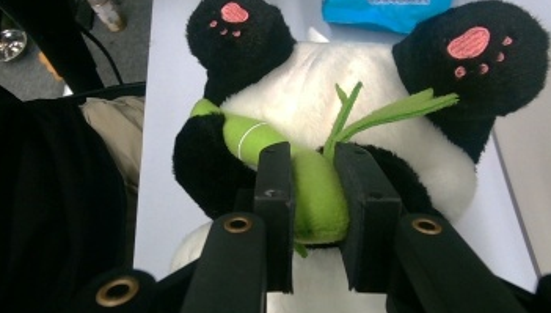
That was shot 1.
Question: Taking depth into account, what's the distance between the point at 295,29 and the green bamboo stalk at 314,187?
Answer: Roughly 29 cm.

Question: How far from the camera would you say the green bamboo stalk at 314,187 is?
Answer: Roughly 9 cm.

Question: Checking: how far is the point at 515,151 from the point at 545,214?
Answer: Roughly 5 cm.

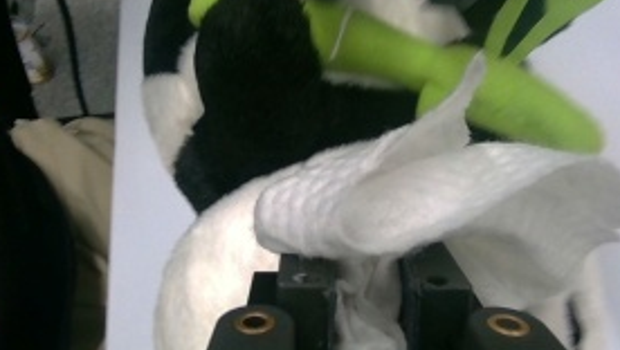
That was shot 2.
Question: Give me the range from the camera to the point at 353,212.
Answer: Roughly 9 cm.

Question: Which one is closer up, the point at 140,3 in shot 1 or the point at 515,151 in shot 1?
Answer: The point at 515,151 in shot 1.

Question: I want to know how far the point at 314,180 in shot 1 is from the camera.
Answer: Roughly 10 cm.

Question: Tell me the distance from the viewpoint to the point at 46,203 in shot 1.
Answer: Roughly 34 cm.

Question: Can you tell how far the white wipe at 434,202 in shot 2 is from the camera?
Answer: Roughly 9 cm.

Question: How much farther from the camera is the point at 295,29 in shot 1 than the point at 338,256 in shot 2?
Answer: 26 cm.

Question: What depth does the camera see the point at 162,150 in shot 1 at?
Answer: Roughly 31 cm.

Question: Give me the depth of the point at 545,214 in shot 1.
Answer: Roughly 23 cm.

